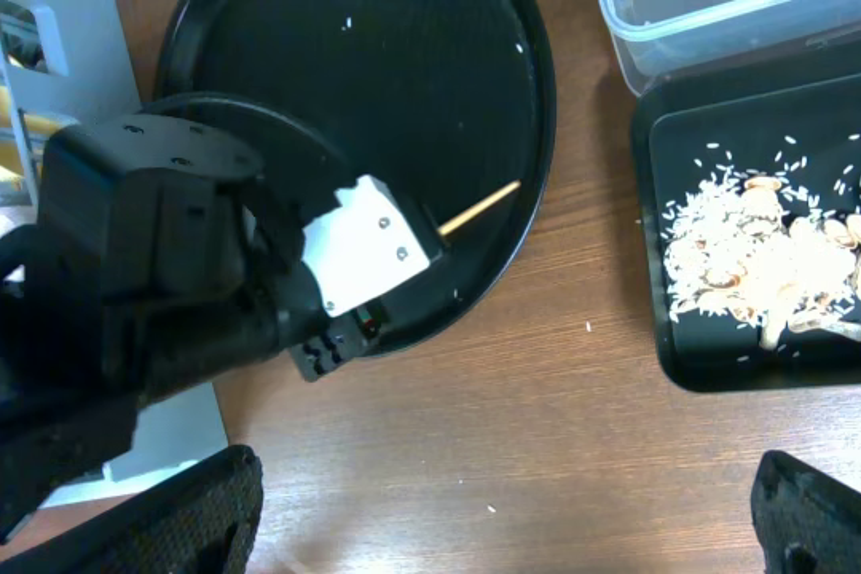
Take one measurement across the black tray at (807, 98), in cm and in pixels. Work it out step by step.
Actual size ≈ 19.8 cm
Opposite edges: (823, 49), (843, 384)
Size in the image = √((843 - 823)² + (384 - 49)²) = 336 px
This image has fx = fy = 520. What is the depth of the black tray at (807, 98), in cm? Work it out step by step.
Distance from the camera = focal length · actual size / size in the image = 520 · 19.8 / 336 = 30.6 cm
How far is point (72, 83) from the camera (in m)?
0.429
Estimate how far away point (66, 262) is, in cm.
18.8
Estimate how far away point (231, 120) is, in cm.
44.9
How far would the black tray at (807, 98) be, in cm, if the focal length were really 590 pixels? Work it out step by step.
Distance from the camera = focal length · actual size / size in the image = 590 · 19.8 / 336 = 34.8 cm
